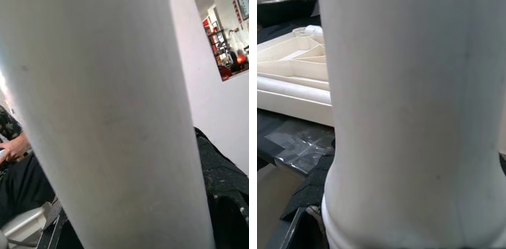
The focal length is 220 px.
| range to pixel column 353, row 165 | 6 centimeters |
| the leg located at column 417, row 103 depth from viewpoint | 5 centimeters |
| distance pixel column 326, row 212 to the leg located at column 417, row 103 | 4 centimeters |
